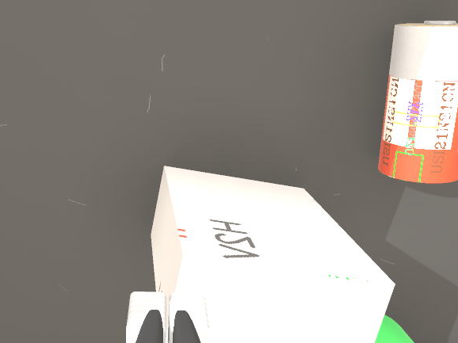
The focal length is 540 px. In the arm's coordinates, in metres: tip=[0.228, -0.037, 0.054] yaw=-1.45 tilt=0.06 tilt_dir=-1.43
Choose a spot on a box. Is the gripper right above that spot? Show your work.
Box: pixel (268, 272)
Going straight down, the gripper lands at: (150, 185)
Gap right in the picture ≈ 0.031 m
Gap up in the picture ≈ 0.004 m
Picture right, in the arm's axes = (cos(yaw), sin(yaw)) = (cos(-1.45), sin(-1.45)) = (0.121, -0.993)
Picture up, in the arm's axes = (-sin(yaw), cos(yaw)) = (0.993, 0.121)
Move = gap right * picture right + gap up * picture up = 0.031 * (0.121, -0.993) + 0.004 * (0.993, 0.121) = (0.008, -0.030) m
Goal = tip + move = (0.228, -0.037) + (0.008, -0.030) = (0.236, -0.067) m
Length of the move = sqrt(0.008^2 + (-0.030)^2) = 0.031 m
Lined up (within 0.02 m)? 0.031 >= 0.02, so no
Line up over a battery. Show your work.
Battery: pixel (430, 100)
Going straight down, the gripper lands at: (150, 185)
Gap right in the picture ≈ 0.105 m
Gap up in the picture ≈ 0.047 m
Picture right, in the arm's axes = (cos(yaw), sin(yaw)) = (cos(-1.45), sin(-1.45)) = (0.121, -0.993)
Picture up, in the arm's axes = (-sin(yaw), cos(yaw)) = (0.993, 0.121)
Move = gap right * picture right + gap up * picture up = 0.105 * (0.121, -0.993) + 0.047 * (0.993, 0.121) = (0.059, -0.099) m
Goal = tip + move = (0.228, -0.037) + (0.059, -0.099) = (0.287, -0.136) m
Length of the move = sqrt(0.059^2 + (-0.099)^2) = 0.115 m
Lined up to begin with (within 0.02 m)? 0.115 >= 0.02, so no
